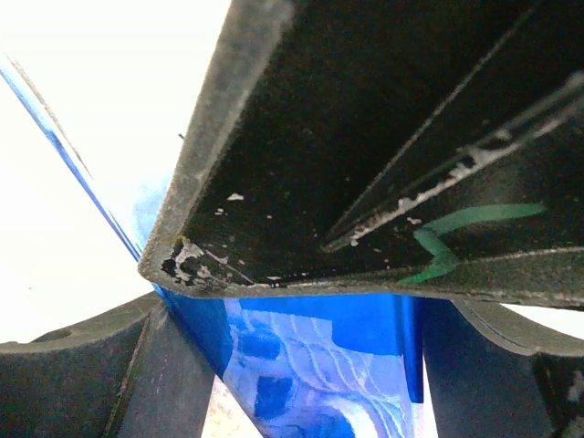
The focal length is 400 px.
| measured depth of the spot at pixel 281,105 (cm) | 4.4 |
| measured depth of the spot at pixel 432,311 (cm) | 9.4 |
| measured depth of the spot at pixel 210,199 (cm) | 5.8 |
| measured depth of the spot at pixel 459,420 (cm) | 7.0 |
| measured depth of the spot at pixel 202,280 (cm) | 7.8 |
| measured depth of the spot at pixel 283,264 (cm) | 6.9 |
